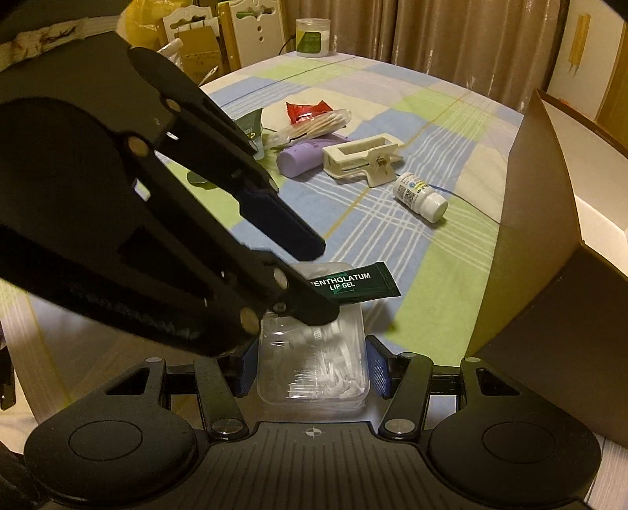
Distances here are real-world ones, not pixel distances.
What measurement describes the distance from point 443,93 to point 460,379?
571 mm

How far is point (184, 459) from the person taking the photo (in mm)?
43

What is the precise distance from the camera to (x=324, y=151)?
263 mm

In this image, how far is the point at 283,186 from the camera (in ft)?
0.87

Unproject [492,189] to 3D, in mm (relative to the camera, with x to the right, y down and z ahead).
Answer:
(202, -92, 276)

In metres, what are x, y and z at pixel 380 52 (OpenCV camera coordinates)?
(0.351, -1.129, 1.173)

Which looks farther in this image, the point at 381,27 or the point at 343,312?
the point at 381,27

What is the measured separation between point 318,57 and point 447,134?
1.379ft

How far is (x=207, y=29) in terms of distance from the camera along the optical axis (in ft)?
2.69

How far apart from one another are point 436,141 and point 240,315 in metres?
0.36

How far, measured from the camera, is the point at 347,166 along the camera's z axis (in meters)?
0.26

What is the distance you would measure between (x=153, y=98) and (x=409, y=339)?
7.33 inches

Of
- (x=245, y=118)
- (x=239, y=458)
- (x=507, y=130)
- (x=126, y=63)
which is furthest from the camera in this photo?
(x=507, y=130)

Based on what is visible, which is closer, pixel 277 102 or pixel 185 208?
pixel 185 208

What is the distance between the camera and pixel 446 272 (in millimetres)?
209

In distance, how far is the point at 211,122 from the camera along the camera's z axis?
0.362ft

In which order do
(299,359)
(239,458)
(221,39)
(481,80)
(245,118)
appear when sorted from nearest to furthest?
1. (239,458)
2. (299,359)
3. (245,118)
4. (221,39)
5. (481,80)

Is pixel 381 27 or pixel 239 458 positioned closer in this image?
pixel 239 458

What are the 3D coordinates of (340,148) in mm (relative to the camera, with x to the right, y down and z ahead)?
(26, -119, 265)

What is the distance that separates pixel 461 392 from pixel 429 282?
13.9 centimetres

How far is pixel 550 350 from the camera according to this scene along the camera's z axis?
10.8 cm

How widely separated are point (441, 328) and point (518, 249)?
7.4cm

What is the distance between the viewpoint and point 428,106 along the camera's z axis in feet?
1.32
